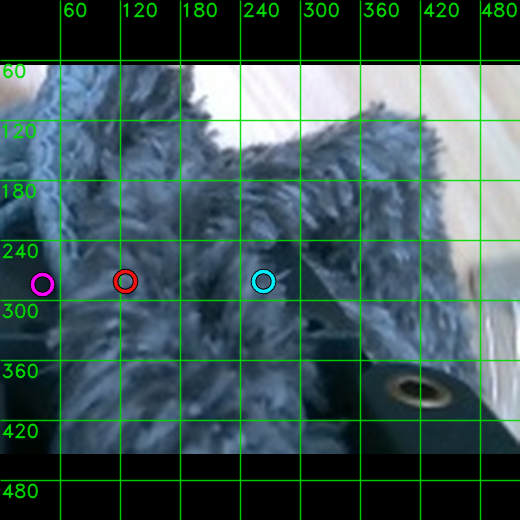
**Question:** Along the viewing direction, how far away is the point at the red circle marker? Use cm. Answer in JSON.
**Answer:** {"estimate_cm": 7.7}

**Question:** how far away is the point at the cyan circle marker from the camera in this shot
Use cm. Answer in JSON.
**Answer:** {"estimate_cm": 8.4}

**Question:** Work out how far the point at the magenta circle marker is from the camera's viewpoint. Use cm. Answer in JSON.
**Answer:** {"estimate_cm": 8.5}

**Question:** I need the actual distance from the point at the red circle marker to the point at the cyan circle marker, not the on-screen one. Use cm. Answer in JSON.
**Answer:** {"estimate_cm": 1.6}

